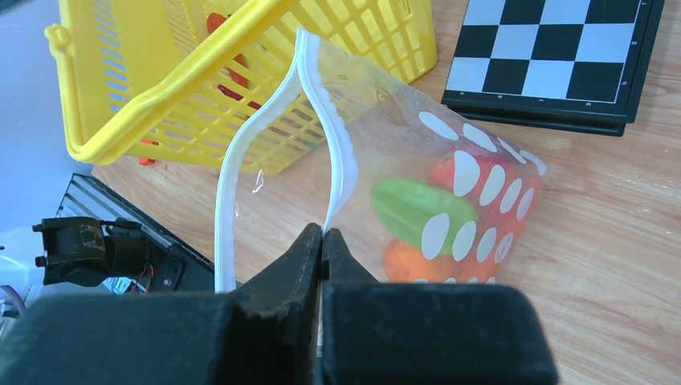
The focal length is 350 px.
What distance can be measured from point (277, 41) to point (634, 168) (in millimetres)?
321

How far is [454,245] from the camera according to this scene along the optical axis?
0.728 ft

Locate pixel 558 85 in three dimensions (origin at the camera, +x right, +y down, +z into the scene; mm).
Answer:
(198, -94, 305)

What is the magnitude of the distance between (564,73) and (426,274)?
0.780 ft

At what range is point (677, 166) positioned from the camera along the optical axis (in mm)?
287

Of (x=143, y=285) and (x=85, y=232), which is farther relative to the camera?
(x=143, y=285)

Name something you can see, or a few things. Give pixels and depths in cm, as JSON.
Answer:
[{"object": "basket", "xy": [161, 104], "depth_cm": 24.0}]

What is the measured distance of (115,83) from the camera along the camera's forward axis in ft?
1.066

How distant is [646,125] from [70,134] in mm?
483

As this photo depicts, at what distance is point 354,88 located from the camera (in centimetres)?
17.9

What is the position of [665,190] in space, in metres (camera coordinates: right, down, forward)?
(0.277, 0.000, 0.288)

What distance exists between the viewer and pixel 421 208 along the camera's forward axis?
0.189 m

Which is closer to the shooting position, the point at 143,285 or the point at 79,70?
the point at 79,70

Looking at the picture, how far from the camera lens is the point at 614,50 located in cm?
29.1

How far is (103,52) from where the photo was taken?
0.334 meters

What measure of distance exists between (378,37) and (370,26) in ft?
0.063

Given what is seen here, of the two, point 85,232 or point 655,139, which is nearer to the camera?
point 655,139

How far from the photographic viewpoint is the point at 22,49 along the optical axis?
58.8 cm
